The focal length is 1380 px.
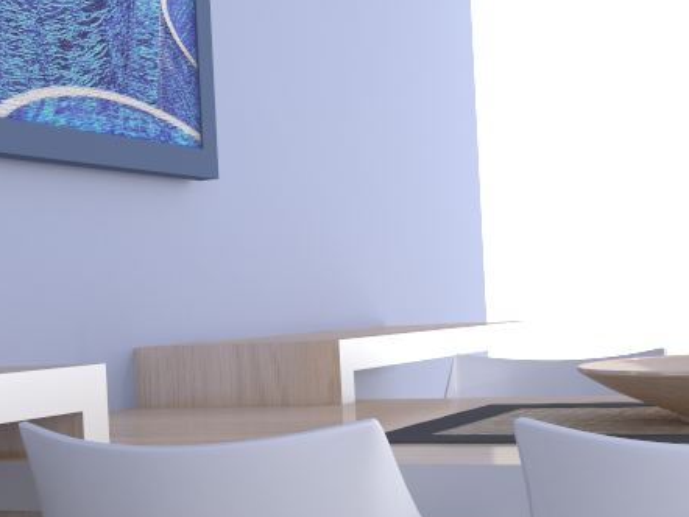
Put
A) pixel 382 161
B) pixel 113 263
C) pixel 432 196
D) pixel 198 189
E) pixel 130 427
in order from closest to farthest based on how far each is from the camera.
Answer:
1. pixel 130 427
2. pixel 113 263
3. pixel 198 189
4. pixel 382 161
5. pixel 432 196

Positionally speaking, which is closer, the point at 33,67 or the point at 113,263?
the point at 33,67

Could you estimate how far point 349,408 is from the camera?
248 centimetres

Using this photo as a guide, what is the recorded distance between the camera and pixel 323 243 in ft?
11.9

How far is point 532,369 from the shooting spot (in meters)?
2.86

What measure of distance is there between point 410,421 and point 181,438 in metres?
0.37

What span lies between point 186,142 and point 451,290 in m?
1.75

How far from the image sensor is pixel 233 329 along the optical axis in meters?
3.17

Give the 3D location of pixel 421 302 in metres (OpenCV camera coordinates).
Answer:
(0.23, 0.14, 4.23)

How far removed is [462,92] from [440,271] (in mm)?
668

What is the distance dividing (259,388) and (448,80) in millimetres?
2125

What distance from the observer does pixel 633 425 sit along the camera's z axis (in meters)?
1.89

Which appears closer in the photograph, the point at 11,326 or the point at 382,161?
the point at 11,326

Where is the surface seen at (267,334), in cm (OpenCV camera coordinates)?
(-19, 18, 332)

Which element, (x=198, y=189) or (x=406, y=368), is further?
(x=406, y=368)

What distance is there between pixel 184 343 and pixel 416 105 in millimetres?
1590

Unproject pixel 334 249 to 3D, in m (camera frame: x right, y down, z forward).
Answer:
(-0.03, -0.02, 3.69)

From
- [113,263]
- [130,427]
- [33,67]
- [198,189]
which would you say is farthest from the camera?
[198,189]

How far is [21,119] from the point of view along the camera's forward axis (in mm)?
2398

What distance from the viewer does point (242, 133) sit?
10.7 feet

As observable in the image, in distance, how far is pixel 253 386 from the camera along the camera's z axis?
2.68 meters

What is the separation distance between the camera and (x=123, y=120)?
106 inches

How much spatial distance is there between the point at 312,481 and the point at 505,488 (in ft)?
0.94
